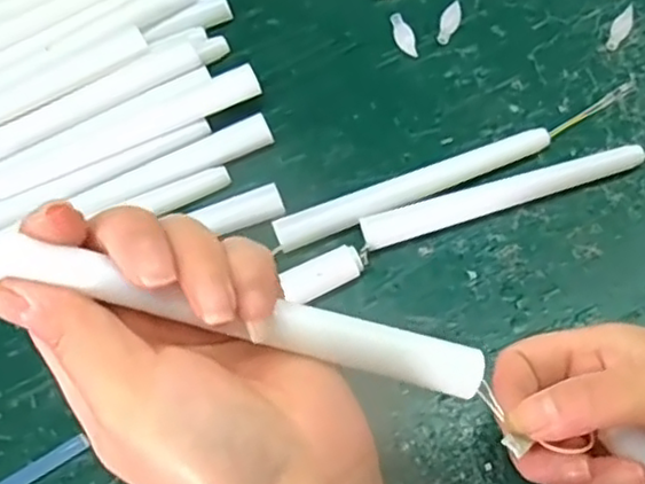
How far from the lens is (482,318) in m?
0.355

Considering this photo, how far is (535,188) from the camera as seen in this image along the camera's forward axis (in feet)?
1.243

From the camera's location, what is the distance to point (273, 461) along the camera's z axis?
20.2cm

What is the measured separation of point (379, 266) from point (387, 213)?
27 millimetres

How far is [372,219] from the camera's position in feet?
1.233

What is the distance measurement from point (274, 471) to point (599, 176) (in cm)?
25.7

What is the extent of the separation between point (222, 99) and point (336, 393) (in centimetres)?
23.5

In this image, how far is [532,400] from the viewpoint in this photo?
246mm

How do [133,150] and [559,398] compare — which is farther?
[133,150]

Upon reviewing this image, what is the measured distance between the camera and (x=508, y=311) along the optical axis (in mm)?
356

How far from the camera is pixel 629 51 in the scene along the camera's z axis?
0.411 metres

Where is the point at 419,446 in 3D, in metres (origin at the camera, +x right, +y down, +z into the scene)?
(0.045, 0.094, 0.332)

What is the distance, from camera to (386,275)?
372mm

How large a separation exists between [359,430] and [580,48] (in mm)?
289

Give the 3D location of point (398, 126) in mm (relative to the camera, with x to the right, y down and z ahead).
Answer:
(43, -63, 412)

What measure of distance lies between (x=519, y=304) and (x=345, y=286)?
87 mm

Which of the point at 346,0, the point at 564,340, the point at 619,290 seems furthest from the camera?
the point at 346,0

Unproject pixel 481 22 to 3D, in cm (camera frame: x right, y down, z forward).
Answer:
(9.4, -12.8, 43.4)

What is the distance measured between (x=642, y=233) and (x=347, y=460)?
0.224 metres

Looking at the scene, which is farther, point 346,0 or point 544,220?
point 346,0

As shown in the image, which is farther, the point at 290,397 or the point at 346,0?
the point at 346,0

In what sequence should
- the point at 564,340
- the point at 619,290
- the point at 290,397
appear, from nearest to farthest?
1. the point at 290,397
2. the point at 564,340
3. the point at 619,290

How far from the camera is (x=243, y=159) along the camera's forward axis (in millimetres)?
411
